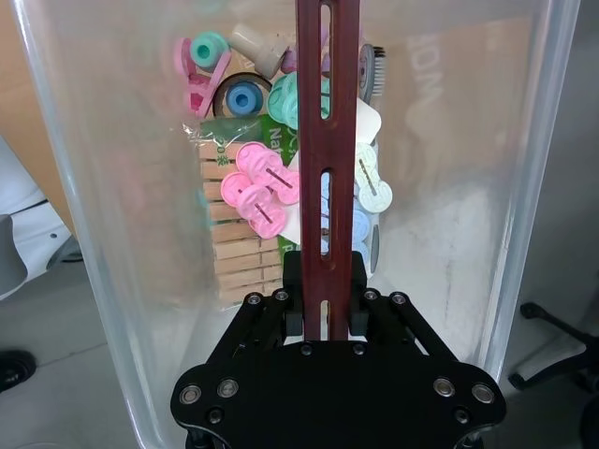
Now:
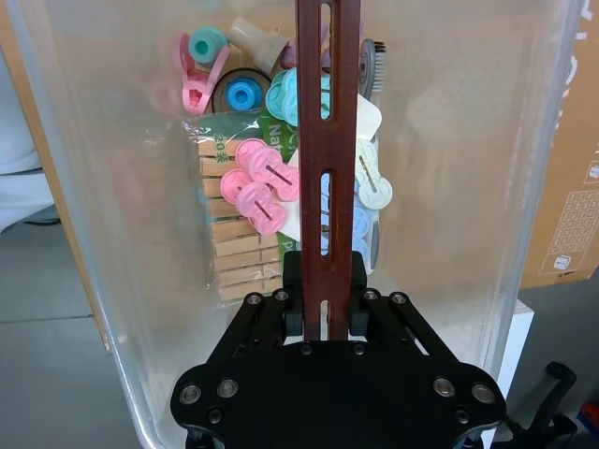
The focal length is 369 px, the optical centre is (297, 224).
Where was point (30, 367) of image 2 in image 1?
[113, 386]
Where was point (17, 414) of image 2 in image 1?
[117, 430]
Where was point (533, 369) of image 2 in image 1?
[587, 274]
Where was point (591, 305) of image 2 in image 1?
out of view
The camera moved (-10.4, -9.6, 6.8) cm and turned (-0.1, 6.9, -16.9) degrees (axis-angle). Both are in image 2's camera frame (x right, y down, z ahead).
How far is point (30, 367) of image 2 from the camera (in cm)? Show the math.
Match in image 1: (113, 386)
Lens distortion: small
With the camera's turn undone = (113, 386) rotated by (0.1, -6.9, 16.9) degrees = (11, 326)
Shift in y = 326 - 367 = -41 px
Pixels from centre = 326 - 224 = 102 px
Depth = (focal length · move down - pixels from centre · move ahead) / shift = (369 · (-9.6) - 102 · 6.8) / (-41) = (-3542.4 - 693.6) / (-41) = -4236 / (-41) = 103.3 cm
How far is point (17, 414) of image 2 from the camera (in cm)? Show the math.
Match in image 1: (117, 430)
Lens distortion: small
With the camera's turn undone = (117, 430) rotated by (0.1, -6.9, 16.9) degrees = (1, 373)
Shift in y = 373 - 414 = -41 px
Pixels from centre = 373 - 224 = 149 px
Depth = (focal length · move down - pixels from centre · move ahead) / shift = (369 · (-9.6) - 149 · 6.8) / (-41) = (-3542.4 - 1013.2) / (-41) = -4555.6 / (-41) = 111.1 cm
